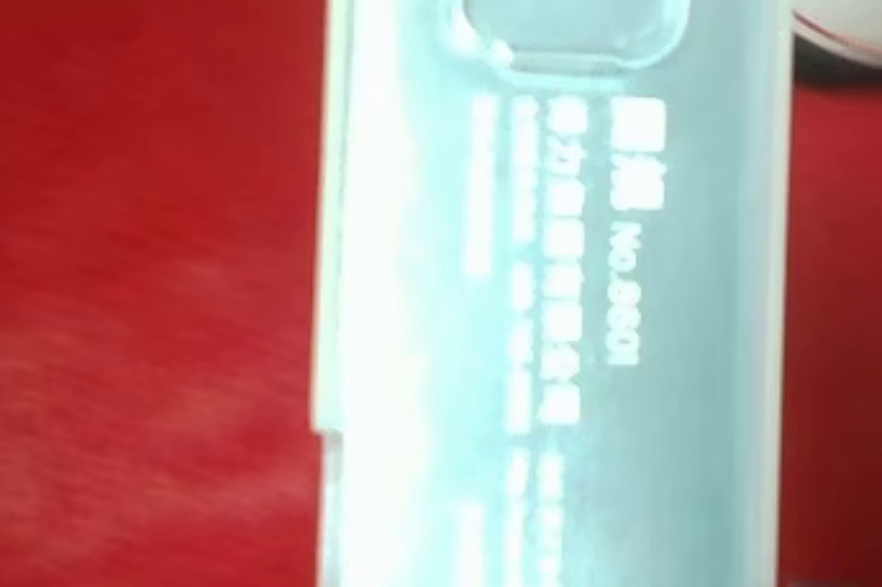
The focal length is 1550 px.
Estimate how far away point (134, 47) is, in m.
0.306
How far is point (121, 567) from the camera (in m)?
0.296
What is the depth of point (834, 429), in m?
0.316
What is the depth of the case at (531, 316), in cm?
11.9
